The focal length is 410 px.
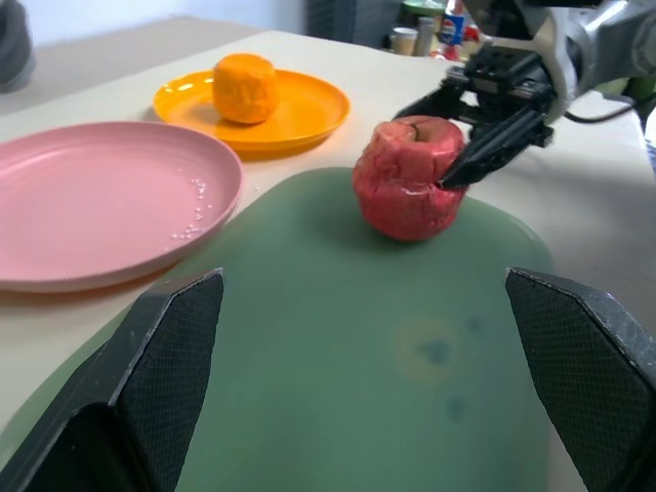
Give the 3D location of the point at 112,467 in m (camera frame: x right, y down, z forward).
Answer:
(-0.031, 0.032, 0.058)

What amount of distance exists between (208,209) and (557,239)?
25.0 cm

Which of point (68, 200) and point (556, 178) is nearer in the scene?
point (68, 200)

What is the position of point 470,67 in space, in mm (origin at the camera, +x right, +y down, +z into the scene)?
(97, -123, 273)

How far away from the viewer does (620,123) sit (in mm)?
484

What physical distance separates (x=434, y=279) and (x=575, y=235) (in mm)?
131

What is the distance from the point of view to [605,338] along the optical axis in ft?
0.216

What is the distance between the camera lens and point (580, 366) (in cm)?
7.3

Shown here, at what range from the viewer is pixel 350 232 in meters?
0.278

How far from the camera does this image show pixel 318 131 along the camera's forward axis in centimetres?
39.8

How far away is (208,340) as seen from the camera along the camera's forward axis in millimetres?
89

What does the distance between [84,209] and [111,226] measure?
0.097 ft

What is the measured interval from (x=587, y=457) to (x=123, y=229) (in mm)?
268

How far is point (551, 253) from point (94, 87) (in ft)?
1.654

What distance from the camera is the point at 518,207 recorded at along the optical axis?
320 millimetres

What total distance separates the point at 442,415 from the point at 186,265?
6.39 inches

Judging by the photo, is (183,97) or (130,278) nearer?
(130,278)

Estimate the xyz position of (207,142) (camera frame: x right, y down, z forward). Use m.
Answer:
(-0.097, -0.084, 0.327)

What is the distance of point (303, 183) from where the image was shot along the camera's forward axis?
1.066 feet

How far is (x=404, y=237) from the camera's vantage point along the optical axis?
259 mm

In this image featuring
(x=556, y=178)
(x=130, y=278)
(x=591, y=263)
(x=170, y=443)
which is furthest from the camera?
(x=556, y=178)

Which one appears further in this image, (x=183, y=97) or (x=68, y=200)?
(x=183, y=97)

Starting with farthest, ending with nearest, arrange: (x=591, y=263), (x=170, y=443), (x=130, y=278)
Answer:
(x=591, y=263), (x=130, y=278), (x=170, y=443)
